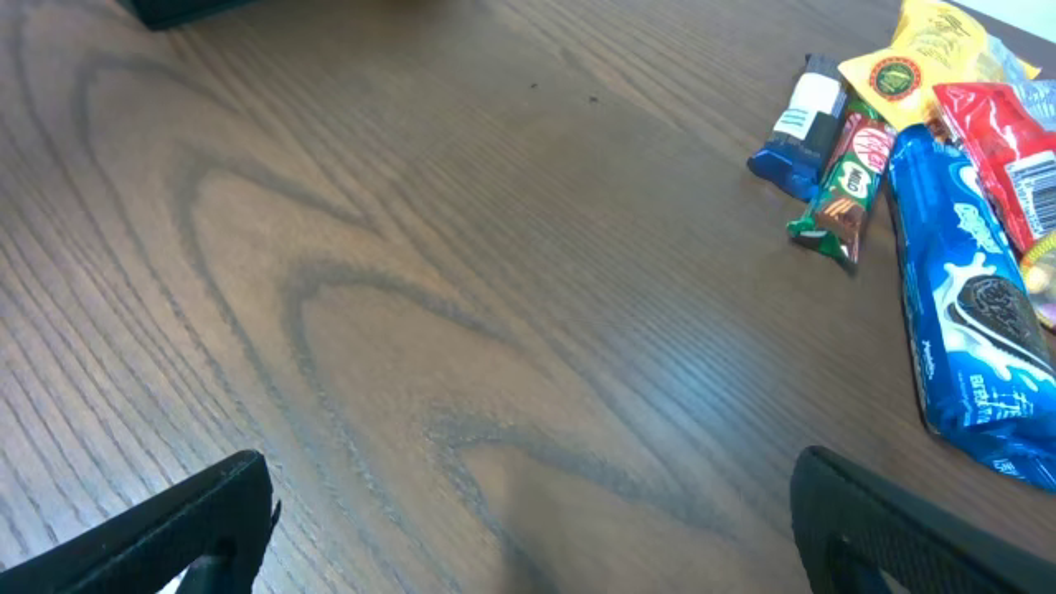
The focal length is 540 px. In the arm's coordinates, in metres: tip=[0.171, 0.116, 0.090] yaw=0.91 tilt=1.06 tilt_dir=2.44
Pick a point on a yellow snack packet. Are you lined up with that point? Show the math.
Yellow snack packet: at (944, 50)
Where the gripper would land if lowered straight down: (495, 580)
Offset right in the image: about 0.268 m
Offset up in the image: about 0.297 m
Image right, in the arm's axes = (cos(yaw), sin(yaw)) = (cos(0.91), sin(0.91)) = (0.614, 0.790)
Image up, in the arm's axes = (-sin(yaw), cos(yaw)) = (-0.790, 0.614)
Move = offset right * image right + offset up * image up = 0.268 * (0.614, 0.790) + 0.297 * (-0.790, 0.614) = (-0.070, 0.394) m
Target = tip + move = (0.171, 0.116) + (-0.070, 0.394) = (0.101, 0.510) m
Distance to move = sqrt((-0.070)^2 + 0.394^2) = 0.400 m
Lined up (within 0.02 m)? 0.400 >= 0.02, so no
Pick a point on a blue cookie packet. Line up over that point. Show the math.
Blue cookie packet: at (977, 340)
Where the gripper would land if lowered straight down: (495, 580)
Offset right in the image: about 0.182 m
Offset up in the image: about 0.082 m
Image right, in the arm's axes = (cos(yaw), sin(yaw)) = (cos(0.91), sin(0.91)) = (0.614, 0.790)
Image up, in the arm's axes = (-sin(yaw), cos(yaw)) = (-0.790, 0.614)
Move = offset right * image right + offset up * image up = 0.182 * (0.614, 0.790) + 0.082 * (-0.790, 0.614) = (0.047, 0.194) m
Target = tip + move = (0.171, 0.116) + (0.047, 0.194) = (0.218, 0.310) m
Distance to move = sqrt(0.047^2 + 0.194^2) = 0.200 m
Lined up to begin with (within 0.02 m)? 0.200 >= 0.02, so no
